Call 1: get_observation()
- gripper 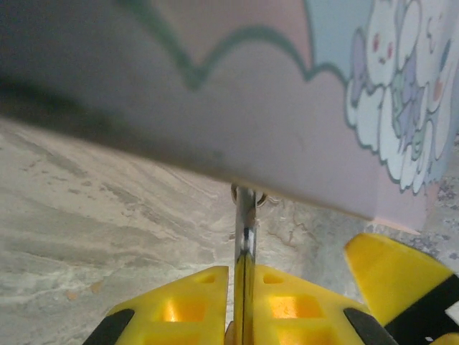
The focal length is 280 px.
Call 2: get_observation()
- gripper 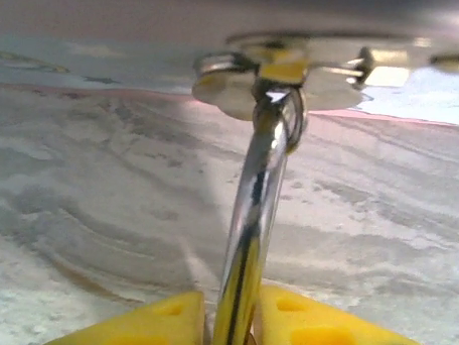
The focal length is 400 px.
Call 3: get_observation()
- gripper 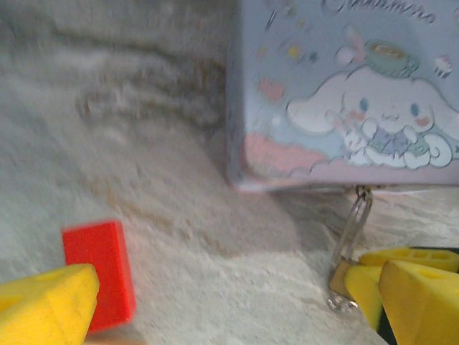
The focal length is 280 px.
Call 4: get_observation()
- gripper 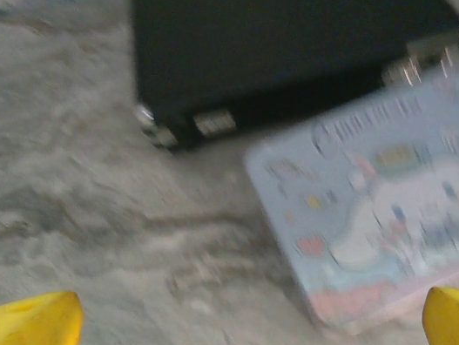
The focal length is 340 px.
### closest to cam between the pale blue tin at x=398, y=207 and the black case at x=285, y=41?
the pale blue tin

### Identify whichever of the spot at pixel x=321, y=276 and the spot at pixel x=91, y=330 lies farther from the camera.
the spot at pixel x=91, y=330

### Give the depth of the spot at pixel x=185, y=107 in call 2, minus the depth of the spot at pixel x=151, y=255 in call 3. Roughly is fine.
-103 mm

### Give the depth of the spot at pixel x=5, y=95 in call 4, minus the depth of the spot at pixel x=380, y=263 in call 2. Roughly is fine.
338 mm

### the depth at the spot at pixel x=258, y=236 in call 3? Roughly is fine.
approx. 212 mm

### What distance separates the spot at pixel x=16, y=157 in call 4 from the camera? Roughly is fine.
approx. 384 mm

